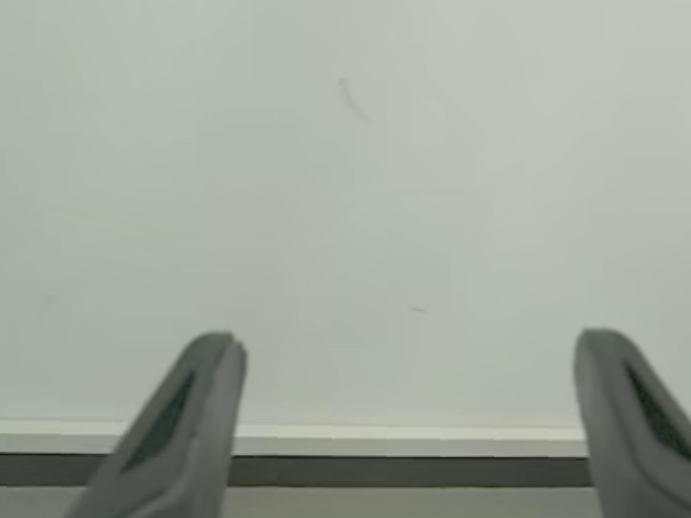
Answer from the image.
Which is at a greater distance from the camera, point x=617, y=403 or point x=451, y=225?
Point x=451, y=225
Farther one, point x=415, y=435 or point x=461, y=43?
Point x=415, y=435
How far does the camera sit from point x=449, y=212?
635 millimetres
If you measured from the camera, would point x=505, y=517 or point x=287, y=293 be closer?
Point x=287, y=293
